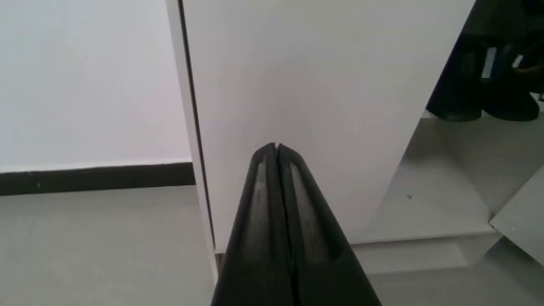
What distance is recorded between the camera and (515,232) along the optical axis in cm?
49.0

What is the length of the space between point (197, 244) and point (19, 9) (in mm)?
421

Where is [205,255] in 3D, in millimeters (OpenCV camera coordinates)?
(-114, 174, 567)

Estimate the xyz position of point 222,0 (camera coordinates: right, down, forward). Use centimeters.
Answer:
(-3.3, -10.0, 22.7)

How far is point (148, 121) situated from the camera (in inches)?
21.42

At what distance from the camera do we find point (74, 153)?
562mm

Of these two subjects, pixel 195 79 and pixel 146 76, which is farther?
pixel 146 76

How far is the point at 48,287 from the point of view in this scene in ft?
1.678

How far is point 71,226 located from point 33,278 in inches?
3.90

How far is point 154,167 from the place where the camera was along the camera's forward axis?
0.599m

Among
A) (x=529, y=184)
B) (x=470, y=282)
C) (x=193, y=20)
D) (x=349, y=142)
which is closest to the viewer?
(x=193, y=20)

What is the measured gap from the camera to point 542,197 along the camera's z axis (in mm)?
450

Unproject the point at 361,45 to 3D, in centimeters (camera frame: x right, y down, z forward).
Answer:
(6.6, -8.0, 26.6)

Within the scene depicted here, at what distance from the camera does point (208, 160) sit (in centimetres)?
32.4

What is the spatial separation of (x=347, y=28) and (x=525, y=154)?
14.37 inches

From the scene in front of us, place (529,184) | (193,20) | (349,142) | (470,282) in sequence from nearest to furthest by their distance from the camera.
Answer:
(193,20) → (349,142) → (529,184) → (470,282)

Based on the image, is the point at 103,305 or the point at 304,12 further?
the point at 103,305

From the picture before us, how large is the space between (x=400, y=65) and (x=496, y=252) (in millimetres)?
527

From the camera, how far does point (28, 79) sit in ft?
1.551

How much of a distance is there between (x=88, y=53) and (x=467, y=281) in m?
0.705

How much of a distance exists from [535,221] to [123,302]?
1.954ft

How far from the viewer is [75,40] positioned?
44.9 cm

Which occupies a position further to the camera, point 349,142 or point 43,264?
point 43,264
